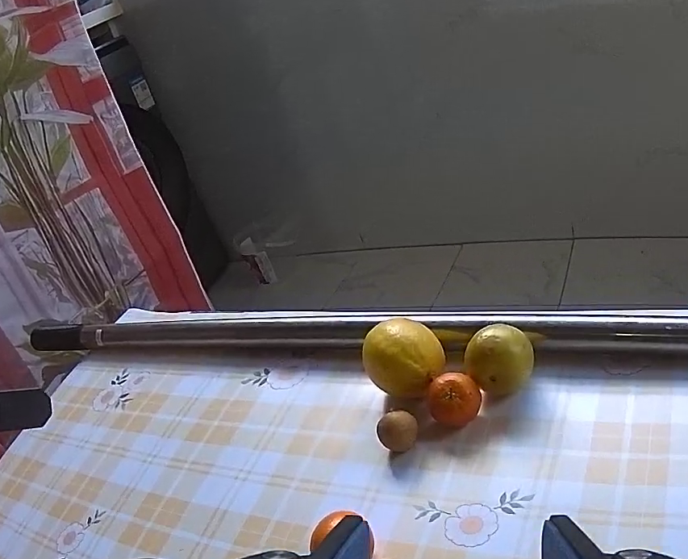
So how far is point [436, 544] from point [520, 18]? Report lengths in centimetres.
approx. 117 centimeters

Between point [238, 441] and point [502, 30], which is at greater depth?
point [502, 30]

Find how much deeper point [520, 18] is than point [155, 354] in this image. Report lengths in centimetres.
approx. 57 centimeters

Estimate the camera's range to point [185, 130]. Report lengths in centimetres.
approx. 174 centimeters

i need the depth for point [436, 544]
Report lengths in centimetres.
approx. 31 centimeters

I'd like the distance from the camera to point [439, 524]. Report lengths in centimetres.
approx. 32 centimeters

what is distance between point [502, 30] and point [185, 130]
Report lengths in centimetres.
approx. 97 centimeters

